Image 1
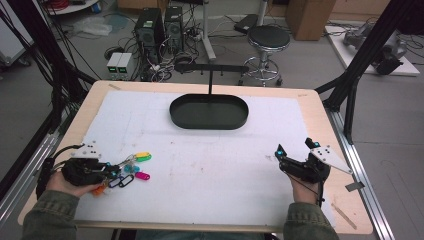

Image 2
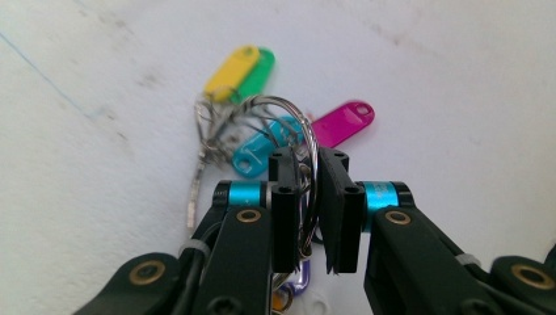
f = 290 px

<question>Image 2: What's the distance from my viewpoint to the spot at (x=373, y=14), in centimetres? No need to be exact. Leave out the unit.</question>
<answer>21</answer>
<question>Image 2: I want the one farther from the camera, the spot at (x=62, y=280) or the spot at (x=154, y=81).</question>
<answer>spot at (x=154, y=81)</answer>
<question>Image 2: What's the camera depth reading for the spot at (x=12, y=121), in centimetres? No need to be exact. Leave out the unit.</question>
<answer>17</answer>
